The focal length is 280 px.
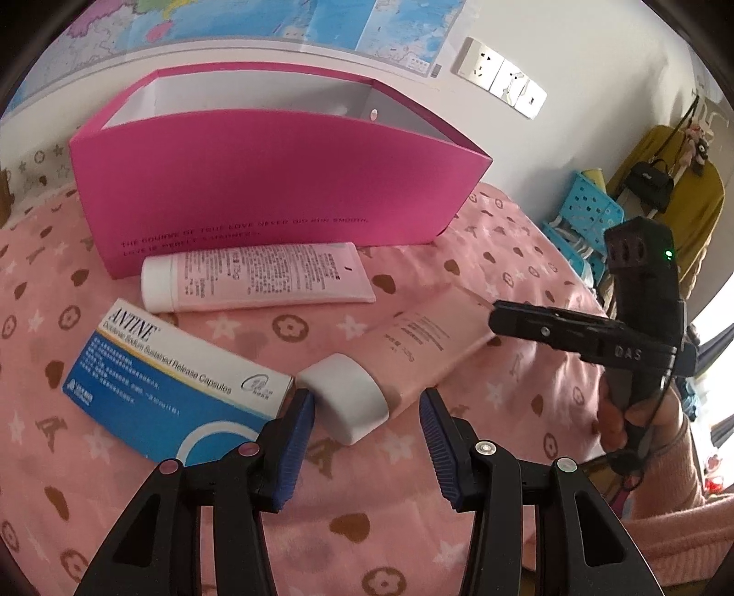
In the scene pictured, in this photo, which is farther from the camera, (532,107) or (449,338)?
(532,107)

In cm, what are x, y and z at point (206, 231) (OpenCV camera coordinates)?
(-10.0, -5.7, 14.8)

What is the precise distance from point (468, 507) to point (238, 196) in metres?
0.178

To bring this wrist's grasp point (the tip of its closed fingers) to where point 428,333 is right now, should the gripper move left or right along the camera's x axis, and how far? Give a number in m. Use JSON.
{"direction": "right", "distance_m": 0.034}

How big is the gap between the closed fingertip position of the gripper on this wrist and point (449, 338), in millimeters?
61

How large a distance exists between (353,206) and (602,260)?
43.48 inches

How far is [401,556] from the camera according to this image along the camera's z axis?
0.103 meters

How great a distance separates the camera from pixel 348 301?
0.183 meters

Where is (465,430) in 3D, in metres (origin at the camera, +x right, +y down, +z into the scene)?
(0.033, 0.036, 0.085)

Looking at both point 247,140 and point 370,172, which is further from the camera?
point 370,172

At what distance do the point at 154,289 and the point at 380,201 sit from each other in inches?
6.18

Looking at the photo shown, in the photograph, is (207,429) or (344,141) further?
(344,141)

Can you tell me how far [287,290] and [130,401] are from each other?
10.5 centimetres

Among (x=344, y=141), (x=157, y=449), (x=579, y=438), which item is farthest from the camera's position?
(x=579, y=438)

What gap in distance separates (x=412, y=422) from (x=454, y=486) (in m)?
0.084

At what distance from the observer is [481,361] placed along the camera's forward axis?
193 millimetres

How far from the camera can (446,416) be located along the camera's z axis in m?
0.093

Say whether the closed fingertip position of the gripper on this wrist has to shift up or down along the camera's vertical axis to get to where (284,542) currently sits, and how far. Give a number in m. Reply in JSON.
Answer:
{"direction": "down", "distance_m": 0.062}

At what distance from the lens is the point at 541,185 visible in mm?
625

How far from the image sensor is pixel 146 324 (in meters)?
0.105

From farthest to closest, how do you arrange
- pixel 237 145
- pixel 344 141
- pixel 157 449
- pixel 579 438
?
pixel 579 438 → pixel 344 141 → pixel 237 145 → pixel 157 449

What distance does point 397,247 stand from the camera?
0.798 feet

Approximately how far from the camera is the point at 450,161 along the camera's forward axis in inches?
6.96

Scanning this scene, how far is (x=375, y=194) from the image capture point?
18.2cm

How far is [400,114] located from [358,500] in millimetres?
363

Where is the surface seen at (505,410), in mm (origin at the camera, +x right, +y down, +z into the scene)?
(94, 60, 171)

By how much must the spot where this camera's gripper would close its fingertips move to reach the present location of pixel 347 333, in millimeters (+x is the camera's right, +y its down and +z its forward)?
(-13, -28, 42)
